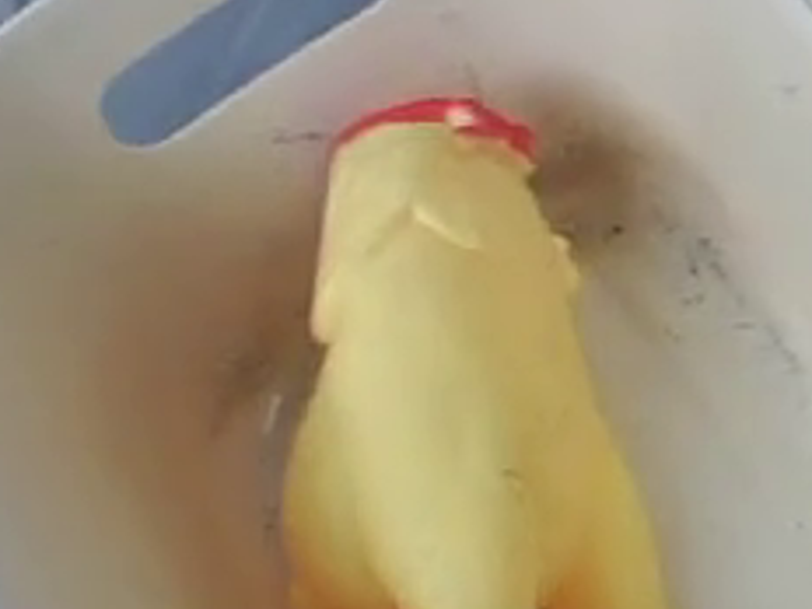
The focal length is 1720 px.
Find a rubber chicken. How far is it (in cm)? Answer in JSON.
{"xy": [463, 502], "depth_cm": 36.0}
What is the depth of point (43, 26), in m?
0.37
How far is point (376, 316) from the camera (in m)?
0.38
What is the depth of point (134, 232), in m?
0.41
